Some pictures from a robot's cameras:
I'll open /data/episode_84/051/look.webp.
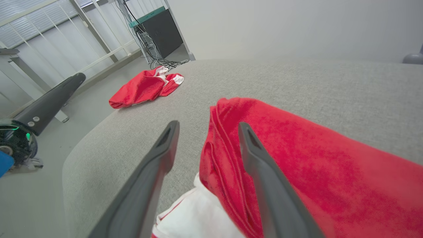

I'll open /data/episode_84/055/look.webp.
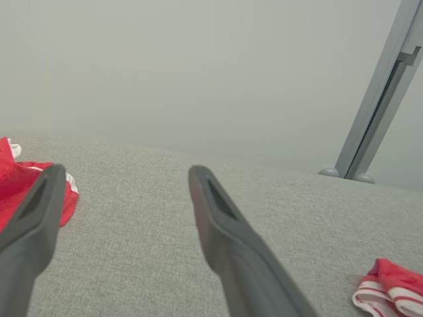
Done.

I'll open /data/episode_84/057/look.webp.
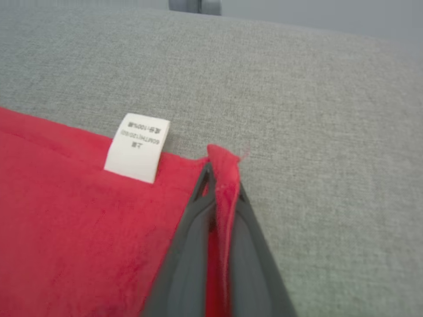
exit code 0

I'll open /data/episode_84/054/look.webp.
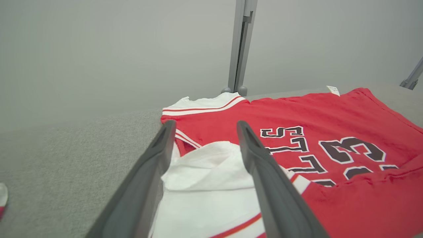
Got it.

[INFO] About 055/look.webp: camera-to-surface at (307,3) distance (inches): 24
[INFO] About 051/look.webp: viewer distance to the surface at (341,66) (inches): 10
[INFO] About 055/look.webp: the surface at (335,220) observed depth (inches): 14
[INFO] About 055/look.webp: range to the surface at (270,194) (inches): 15
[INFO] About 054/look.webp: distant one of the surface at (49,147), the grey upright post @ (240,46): grey upright post @ (240,46)
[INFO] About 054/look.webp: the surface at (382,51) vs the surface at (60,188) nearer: surface at (60,188)
